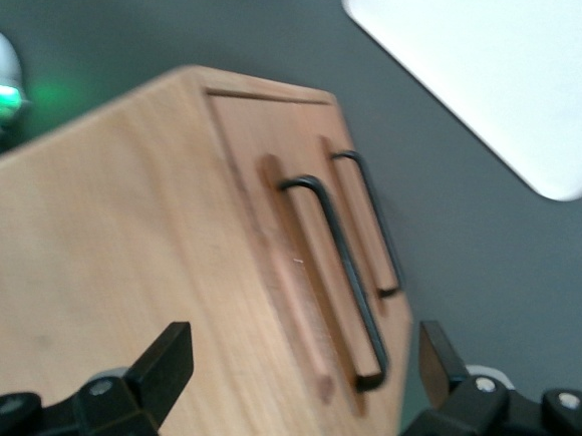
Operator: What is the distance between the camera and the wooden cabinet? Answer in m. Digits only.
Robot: 0.224
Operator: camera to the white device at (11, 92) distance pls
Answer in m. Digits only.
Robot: 0.601
